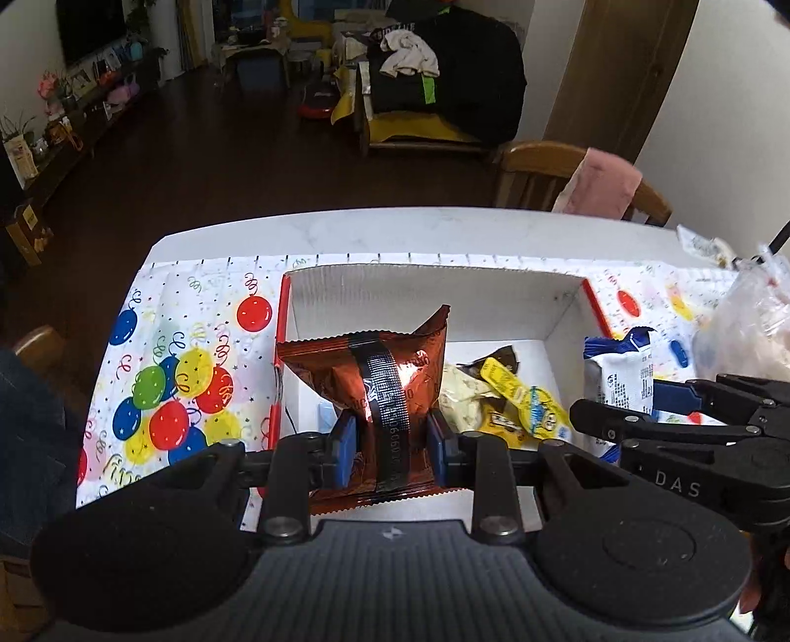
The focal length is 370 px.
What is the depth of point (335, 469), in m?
0.10
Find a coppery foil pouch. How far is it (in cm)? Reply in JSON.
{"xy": [385, 375], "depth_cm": 14.6}
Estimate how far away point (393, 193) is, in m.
1.71
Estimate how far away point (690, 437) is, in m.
0.11
